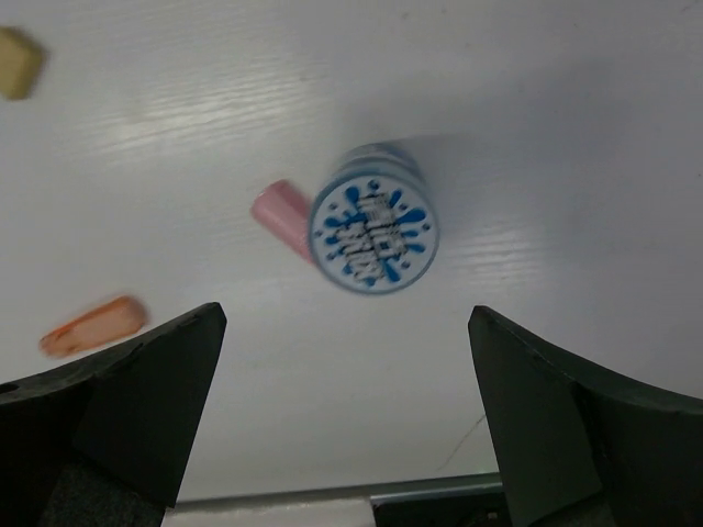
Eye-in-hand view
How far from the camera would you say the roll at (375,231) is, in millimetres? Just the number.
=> 203
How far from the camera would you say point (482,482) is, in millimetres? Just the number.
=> 360
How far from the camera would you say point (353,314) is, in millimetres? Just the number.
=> 301
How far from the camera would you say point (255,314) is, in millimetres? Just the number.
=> 305
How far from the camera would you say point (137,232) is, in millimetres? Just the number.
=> 284
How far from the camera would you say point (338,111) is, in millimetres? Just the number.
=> 248
